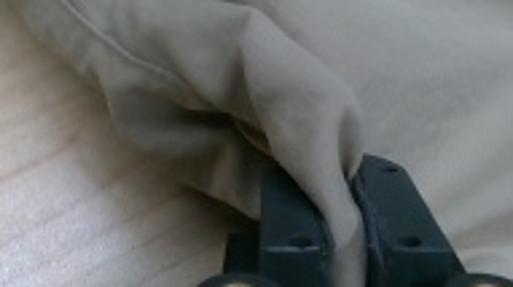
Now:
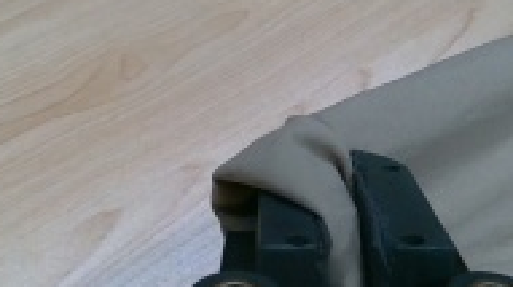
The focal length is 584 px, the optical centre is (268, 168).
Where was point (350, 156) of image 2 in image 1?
moved
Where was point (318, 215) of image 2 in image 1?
on the gripper
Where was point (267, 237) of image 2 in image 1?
on the gripper
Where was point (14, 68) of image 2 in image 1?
out of view
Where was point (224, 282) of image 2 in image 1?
on the gripper
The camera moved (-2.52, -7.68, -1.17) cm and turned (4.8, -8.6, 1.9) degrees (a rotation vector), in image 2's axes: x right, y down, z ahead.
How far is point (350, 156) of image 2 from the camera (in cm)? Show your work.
Match in image 1: it moved, so can't triangulate
Depth by eye ≈ 10.3 cm
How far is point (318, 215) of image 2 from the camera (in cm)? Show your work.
Match in image 1: it moves with the camera, so can't triangulate
Depth by eye ≈ 9.0 cm
